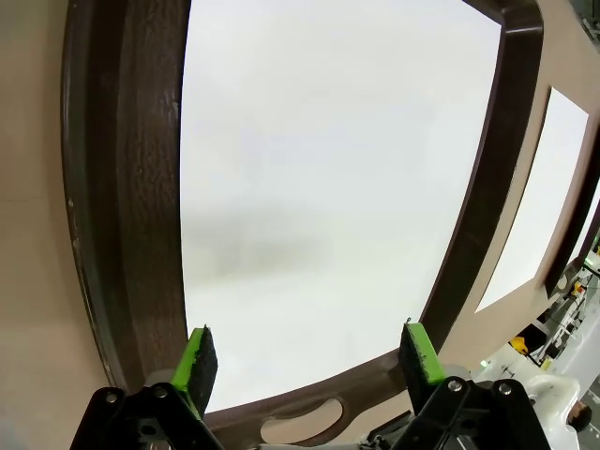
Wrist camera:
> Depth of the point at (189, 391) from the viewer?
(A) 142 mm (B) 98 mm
(B) 98 mm
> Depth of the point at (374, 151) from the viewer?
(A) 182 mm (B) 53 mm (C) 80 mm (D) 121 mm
(A) 182 mm
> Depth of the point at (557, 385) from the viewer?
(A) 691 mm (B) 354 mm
(A) 691 mm
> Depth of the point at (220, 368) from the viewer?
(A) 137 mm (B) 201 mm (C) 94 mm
(B) 201 mm
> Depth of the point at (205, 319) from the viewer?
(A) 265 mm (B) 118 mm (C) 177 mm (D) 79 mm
(C) 177 mm
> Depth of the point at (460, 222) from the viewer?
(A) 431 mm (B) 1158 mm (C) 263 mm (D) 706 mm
(C) 263 mm
